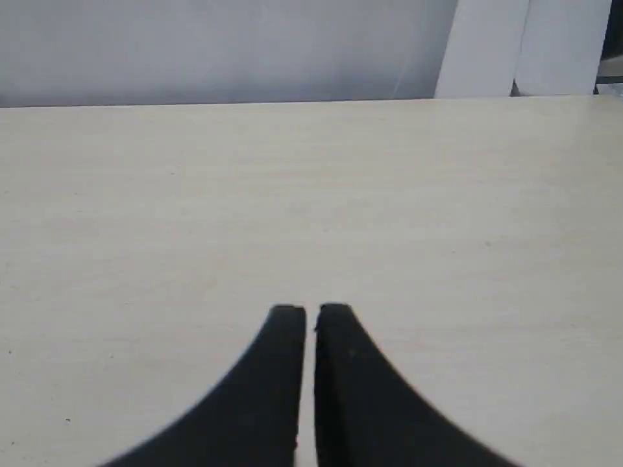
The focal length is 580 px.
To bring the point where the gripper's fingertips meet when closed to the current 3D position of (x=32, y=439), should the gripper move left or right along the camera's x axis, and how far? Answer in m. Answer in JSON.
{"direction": "left", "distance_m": 0.140}

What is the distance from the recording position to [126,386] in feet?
1.065

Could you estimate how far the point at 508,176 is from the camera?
55.6cm

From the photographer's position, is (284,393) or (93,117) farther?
(93,117)

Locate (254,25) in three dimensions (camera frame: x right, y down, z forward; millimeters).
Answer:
(-64, -236, 654)

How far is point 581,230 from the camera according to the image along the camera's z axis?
483mm

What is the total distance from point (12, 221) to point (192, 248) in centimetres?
14.8

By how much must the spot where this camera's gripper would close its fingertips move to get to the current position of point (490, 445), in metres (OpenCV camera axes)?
(0.092, 0.086, 0.184)

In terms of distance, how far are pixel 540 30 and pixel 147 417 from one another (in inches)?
24.54

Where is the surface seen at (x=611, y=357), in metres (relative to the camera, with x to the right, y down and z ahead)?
(0.184, 0.076, 0.363)

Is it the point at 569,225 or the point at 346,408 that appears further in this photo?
the point at 569,225

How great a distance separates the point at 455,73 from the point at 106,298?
1.667 ft

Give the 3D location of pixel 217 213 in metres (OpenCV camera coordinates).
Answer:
(-0.078, -0.016, 0.478)

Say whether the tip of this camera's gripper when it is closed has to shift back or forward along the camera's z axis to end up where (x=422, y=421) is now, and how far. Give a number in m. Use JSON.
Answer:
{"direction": "back", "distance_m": 0.047}

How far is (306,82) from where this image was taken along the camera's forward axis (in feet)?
2.312

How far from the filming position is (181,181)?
0.520m

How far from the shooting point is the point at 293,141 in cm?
60.1

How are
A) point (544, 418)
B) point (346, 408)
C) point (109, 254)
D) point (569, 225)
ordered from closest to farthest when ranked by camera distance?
1. point (346, 408)
2. point (544, 418)
3. point (109, 254)
4. point (569, 225)

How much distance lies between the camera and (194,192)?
19.84 inches

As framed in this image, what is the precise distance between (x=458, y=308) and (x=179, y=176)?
276 millimetres

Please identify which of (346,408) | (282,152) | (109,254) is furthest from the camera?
(282,152)

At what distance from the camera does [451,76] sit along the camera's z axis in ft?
2.332

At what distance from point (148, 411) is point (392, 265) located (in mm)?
202

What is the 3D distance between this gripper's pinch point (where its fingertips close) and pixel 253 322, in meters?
0.257

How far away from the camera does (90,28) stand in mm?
628

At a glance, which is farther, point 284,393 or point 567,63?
point 567,63

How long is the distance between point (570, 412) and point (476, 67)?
1.605 ft
